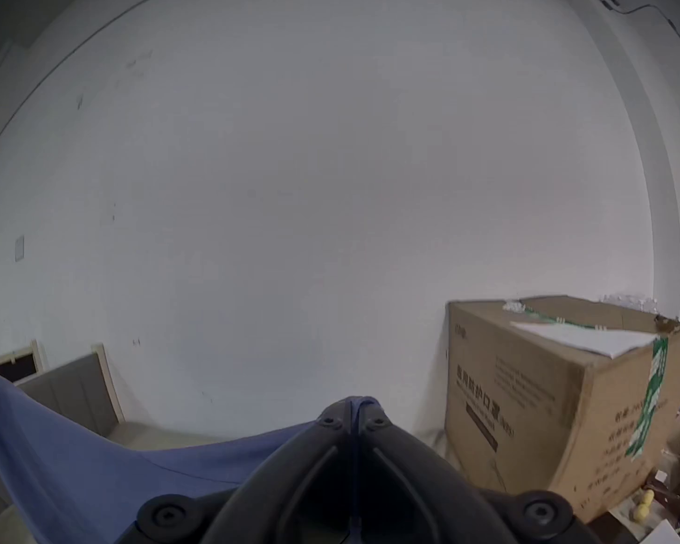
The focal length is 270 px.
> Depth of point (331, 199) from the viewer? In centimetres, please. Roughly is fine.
Approx. 86 cm.
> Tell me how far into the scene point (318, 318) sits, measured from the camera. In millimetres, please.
Approx. 870 mm.
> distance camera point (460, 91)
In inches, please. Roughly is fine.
Approx. 33 in.
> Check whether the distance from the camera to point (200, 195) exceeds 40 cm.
Yes.
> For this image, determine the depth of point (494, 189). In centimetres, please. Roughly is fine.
Approx. 84 cm.
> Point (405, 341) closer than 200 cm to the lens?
Yes.
